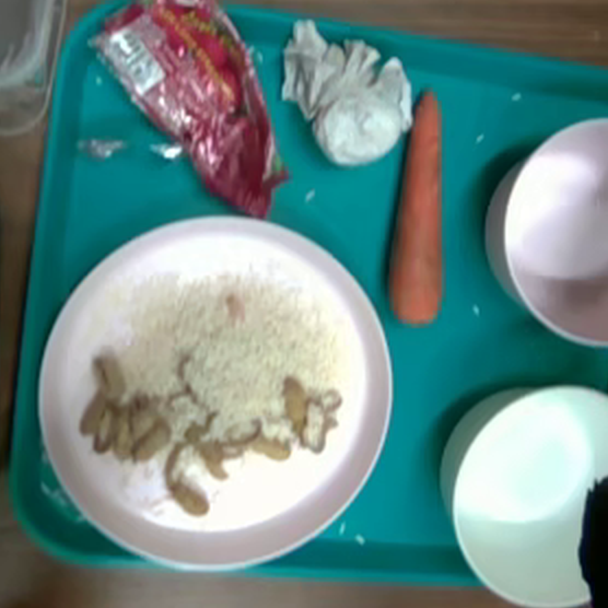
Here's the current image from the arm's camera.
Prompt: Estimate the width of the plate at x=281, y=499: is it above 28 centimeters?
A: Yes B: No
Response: B

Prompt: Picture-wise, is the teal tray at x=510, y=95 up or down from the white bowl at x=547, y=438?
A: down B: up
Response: B

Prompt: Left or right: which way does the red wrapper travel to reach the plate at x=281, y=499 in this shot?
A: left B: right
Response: B

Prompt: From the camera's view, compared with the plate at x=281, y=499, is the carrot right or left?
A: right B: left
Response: A

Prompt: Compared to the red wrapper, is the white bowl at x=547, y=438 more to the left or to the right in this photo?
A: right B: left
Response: A

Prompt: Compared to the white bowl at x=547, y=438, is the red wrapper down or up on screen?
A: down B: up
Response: B

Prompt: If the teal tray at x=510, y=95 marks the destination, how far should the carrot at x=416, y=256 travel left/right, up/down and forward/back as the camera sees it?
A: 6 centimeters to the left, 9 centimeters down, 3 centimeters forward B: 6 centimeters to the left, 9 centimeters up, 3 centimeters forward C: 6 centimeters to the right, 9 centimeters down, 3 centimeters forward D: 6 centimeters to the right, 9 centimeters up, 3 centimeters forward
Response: D

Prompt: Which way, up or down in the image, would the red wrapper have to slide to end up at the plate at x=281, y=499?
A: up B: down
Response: B

